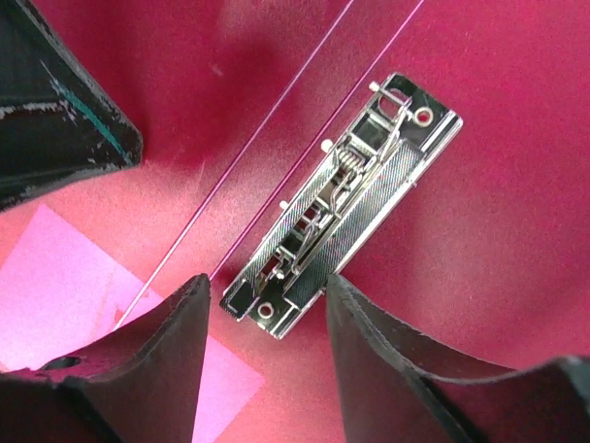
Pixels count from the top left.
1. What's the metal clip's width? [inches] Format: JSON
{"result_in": 1.1}
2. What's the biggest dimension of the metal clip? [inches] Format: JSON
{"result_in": 3.9}
